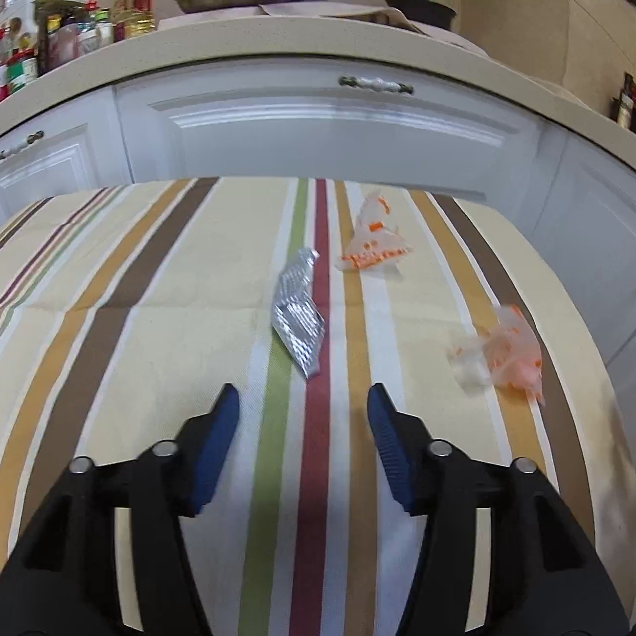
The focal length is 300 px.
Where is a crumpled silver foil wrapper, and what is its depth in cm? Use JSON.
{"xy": [296, 313], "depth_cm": 16.5}
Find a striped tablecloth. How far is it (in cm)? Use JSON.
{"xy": [119, 313], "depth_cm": 17.6}
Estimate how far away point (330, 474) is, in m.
0.117
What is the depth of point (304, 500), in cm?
10.9
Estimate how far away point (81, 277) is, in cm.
20.2
